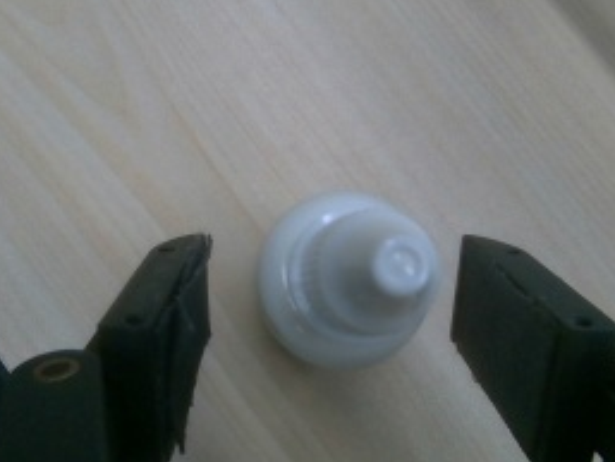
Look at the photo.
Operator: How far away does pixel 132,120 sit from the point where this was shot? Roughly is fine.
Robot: 5 inches
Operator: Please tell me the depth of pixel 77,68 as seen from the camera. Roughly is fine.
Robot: 5 inches
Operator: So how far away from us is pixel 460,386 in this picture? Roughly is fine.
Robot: 5 inches
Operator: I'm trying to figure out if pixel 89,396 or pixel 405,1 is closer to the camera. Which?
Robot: Pixel 89,396
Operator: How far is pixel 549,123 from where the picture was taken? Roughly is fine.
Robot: 6 inches
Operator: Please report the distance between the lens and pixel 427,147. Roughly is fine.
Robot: 6 inches
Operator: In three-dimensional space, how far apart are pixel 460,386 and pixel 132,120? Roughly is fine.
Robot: 4 inches
